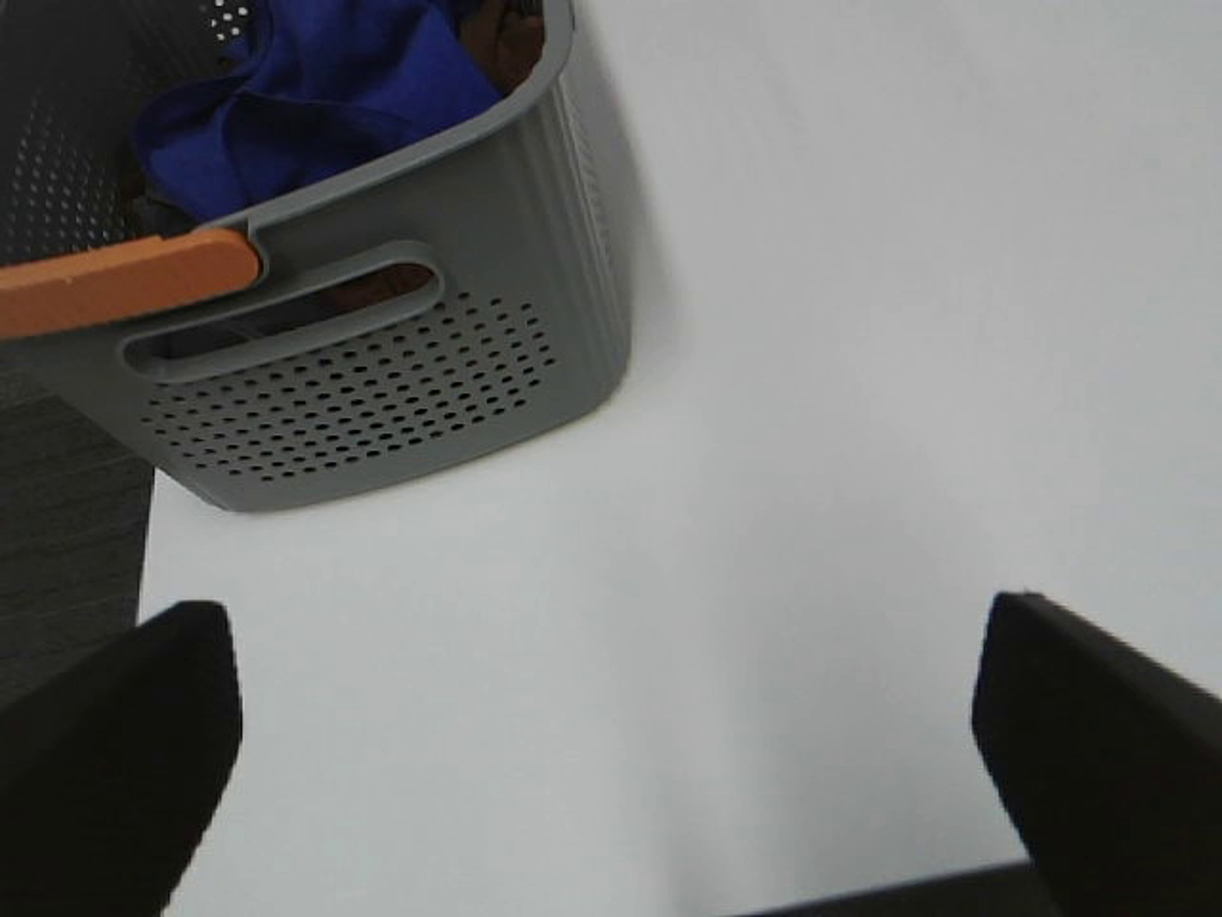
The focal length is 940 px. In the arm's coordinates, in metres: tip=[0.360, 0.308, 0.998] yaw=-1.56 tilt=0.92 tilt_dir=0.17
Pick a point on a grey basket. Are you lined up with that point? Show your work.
Grey basket: pixel (382, 383)
Where the gripper would land, going straight down: (737, 877)
Error right in the image ≈ -0.130 m
Error up in the image ≈ 0.179 m
Image right, in the arm's axes = (cos(yaw), sin(yaw)) = (cos(-1.56), sin(-1.56)) = (0.011, -1.000)
Image up, in the arm's axes = (-sin(yaw), cos(yaw)) = (1.000, 0.011)
Move = error right × image right + error up × image up = -0.130 × (0.011, -1.000) + 0.179 × (1.000, 0.011) = (0.178, 0.132) m
Goal = tip + move = (0.360, 0.308) + (0.178, 0.132) = (0.538, 0.440) m
Distance to move = √(0.178² + 0.132²) = 0.222 m
Lined up (within 0.02 m)? 0.222 ≥ 0.02, so no
